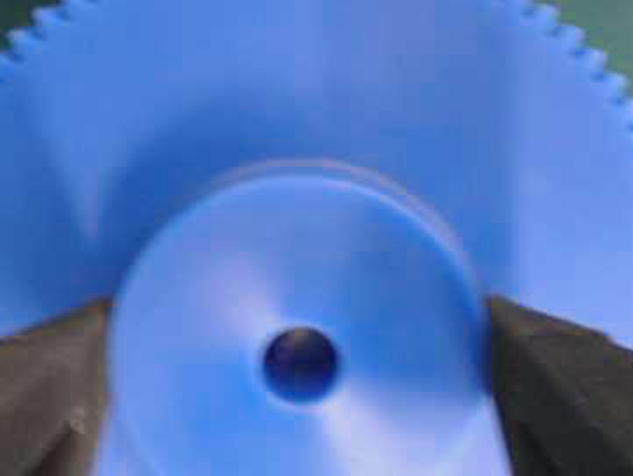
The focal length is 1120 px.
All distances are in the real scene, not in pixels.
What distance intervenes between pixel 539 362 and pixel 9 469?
0.061 m

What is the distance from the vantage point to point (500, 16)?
13.9cm

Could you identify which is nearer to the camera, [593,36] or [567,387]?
[567,387]

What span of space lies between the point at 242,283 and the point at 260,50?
0.030 m

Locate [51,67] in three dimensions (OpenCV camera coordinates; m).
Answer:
(-0.033, -0.021, 0.141)

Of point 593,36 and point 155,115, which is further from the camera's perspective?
point 593,36

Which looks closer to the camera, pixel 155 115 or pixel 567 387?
pixel 567 387

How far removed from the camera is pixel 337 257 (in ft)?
0.441

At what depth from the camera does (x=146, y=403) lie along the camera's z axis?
0.140m

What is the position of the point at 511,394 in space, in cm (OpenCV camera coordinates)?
(2.5, 2.0, 14.4)

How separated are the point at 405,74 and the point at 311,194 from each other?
0.072 feet

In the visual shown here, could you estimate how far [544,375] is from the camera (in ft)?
0.416

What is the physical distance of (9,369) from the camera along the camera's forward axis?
0.126 m

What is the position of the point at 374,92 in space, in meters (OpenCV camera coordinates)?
(0.007, -0.018, 0.142)

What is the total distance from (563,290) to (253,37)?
0.053 meters

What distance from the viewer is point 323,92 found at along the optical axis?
14.2 centimetres

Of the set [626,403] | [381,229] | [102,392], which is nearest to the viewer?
[626,403]

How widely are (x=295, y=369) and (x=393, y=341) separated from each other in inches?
0.58

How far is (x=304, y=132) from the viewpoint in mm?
143

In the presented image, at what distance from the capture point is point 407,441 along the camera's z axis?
14.1 cm

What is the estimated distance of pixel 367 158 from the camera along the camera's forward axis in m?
0.144

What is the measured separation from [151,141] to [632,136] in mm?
62

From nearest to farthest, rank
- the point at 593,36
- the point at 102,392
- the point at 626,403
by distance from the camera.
1. the point at 626,403
2. the point at 102,392
3. the point at 593,36
